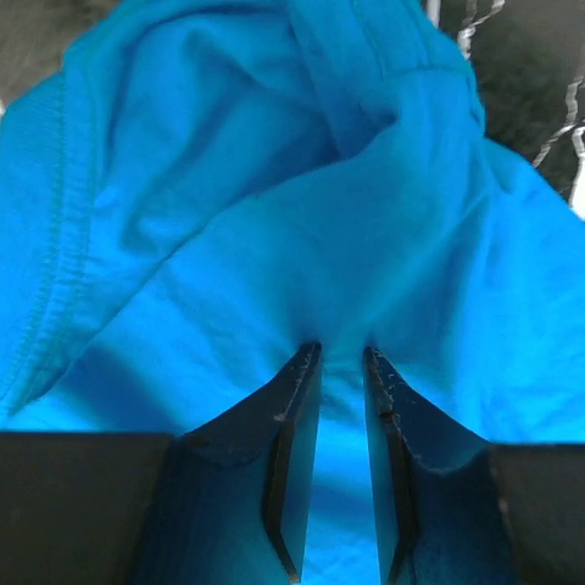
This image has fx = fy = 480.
(1) How far do I shift left or right to line up with the cloth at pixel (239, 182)? Give it in millimetres. Return JSON. Positive means right.
Solution: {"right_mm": -25}
(2) What's the forward offset of the cloth from the fingertips along the tool axis? Give it in millimetres. Return JSON.
Solution: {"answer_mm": 19}
